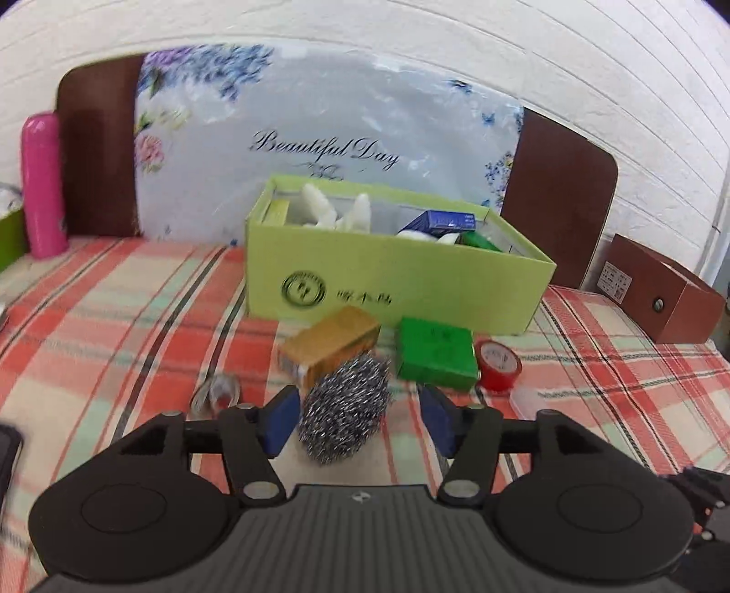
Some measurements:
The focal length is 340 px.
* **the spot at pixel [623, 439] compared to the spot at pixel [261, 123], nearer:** The spot at pixel [623, 439]
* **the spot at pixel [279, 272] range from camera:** 25.6 cm
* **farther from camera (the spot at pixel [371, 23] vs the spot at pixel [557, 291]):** The spot at pixel [557, 291]
